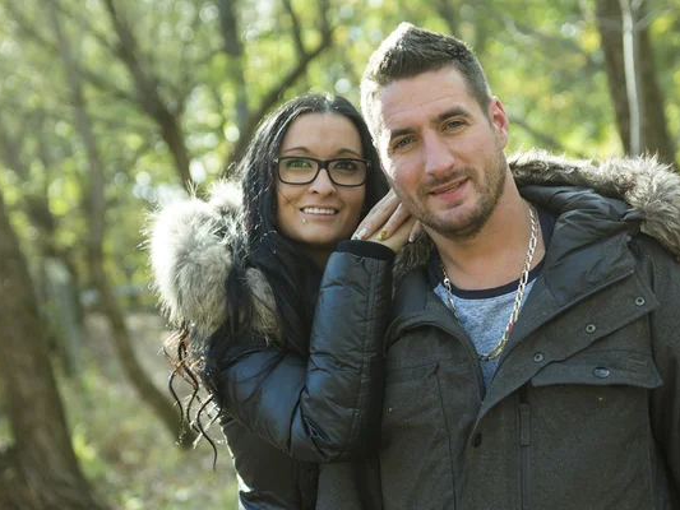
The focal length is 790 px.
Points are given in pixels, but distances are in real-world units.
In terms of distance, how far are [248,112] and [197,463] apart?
4.64m

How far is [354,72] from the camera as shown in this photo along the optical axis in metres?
10.0

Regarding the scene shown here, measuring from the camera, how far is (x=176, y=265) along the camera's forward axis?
2990 millimetres

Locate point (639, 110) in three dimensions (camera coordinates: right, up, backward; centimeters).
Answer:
(181, 87, -471)

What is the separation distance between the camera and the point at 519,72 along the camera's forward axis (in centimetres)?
1265

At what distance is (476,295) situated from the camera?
267 cm

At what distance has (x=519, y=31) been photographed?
242 inches

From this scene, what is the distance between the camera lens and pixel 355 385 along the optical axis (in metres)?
2.60

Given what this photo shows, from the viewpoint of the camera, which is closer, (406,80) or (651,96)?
(406,80)

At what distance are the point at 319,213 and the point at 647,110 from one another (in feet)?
13.0

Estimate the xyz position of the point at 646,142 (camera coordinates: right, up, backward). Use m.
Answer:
(2.33, 0.86, -5.96)

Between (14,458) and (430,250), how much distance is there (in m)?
4.28

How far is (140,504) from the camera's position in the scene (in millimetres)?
8820

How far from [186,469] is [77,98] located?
472cm

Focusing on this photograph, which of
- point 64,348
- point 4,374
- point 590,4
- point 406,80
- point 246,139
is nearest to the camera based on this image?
point 406,80

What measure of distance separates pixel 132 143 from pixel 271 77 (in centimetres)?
312

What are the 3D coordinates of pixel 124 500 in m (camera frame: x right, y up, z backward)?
(-2.45, -2.79, -9.00)

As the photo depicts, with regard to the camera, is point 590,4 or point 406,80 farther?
point 590,4

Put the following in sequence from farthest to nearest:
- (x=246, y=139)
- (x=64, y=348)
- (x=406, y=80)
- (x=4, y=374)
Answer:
(x=64, y=348)
(x=246, y=139)
(x=4, y=374)
(x=406, y=80)

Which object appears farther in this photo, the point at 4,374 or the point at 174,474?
the point at 174,474

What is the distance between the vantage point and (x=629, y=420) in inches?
91.8

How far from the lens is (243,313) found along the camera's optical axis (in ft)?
9.61

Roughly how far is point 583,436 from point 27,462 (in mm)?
4773
